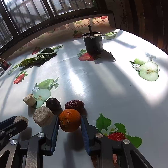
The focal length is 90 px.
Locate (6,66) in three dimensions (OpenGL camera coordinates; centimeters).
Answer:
(-54.4, 14.7, -47.8)

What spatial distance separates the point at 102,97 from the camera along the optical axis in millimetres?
159

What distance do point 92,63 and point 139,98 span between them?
0.491 ft

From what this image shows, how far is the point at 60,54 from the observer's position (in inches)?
13.01

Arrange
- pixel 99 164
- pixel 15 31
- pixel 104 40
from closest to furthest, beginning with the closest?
1. pixel 99 164
2. pixel 104 40
3. pixel 15 31

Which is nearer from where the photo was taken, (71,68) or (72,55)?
(71,68)

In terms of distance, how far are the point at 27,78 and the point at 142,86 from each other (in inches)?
13.05

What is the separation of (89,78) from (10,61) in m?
0.657

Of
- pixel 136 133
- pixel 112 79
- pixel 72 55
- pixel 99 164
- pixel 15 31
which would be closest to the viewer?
pixel 99 164

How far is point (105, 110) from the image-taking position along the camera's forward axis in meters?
0.140

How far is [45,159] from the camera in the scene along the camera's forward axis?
3.70 inches

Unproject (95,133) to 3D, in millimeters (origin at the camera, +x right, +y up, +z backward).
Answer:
(13, -48, -81)

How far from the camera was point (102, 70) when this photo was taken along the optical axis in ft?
0.698

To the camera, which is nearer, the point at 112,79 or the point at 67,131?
the point at 67,131

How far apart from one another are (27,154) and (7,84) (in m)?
0.377

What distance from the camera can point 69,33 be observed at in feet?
1.536

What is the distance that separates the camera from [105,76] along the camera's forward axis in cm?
19.5

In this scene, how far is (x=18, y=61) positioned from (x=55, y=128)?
583 millimetres

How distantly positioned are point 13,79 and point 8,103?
0.488 ft

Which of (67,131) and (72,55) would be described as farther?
(72,55)

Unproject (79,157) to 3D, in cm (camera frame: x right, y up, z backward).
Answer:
(-0.2, -9.7, -9.4)

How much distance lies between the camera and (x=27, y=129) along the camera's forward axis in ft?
0.441

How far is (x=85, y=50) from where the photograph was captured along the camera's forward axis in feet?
1.009
